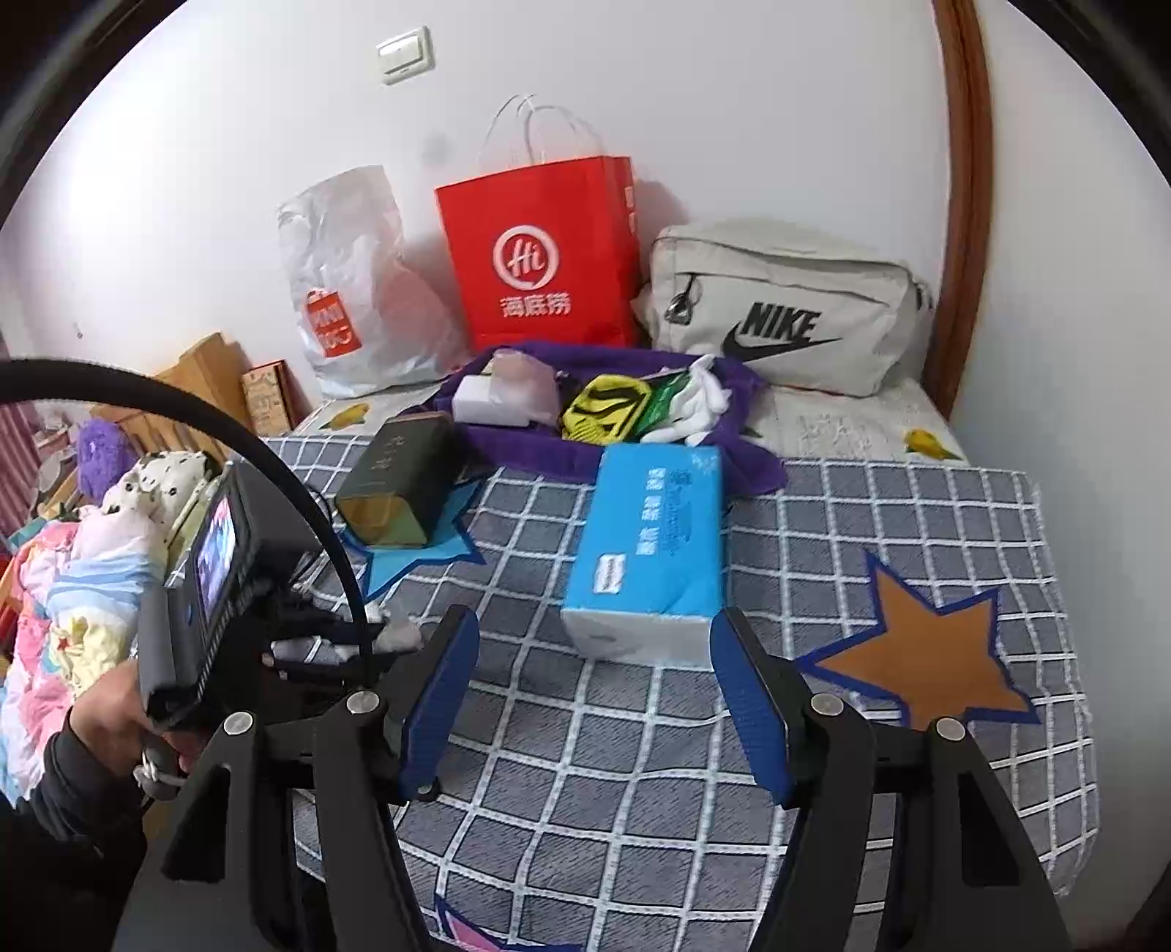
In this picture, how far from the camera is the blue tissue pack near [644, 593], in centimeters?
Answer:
24 cm
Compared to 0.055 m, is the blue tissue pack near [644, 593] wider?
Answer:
yes
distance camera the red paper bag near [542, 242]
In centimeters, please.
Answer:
48 cm
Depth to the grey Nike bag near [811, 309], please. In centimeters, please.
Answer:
45 cm
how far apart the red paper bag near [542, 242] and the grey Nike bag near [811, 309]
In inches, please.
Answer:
13 in
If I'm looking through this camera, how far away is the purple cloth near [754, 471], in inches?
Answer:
14 in
